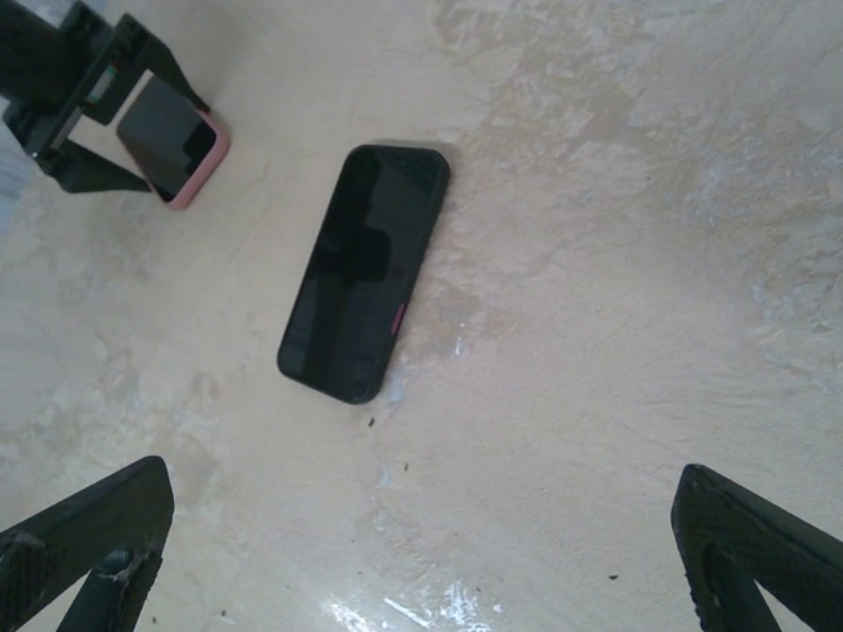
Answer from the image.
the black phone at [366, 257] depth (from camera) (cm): 30
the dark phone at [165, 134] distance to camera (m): 0.43
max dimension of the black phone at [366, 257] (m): 0.15
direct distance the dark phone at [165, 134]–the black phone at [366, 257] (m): 0.25
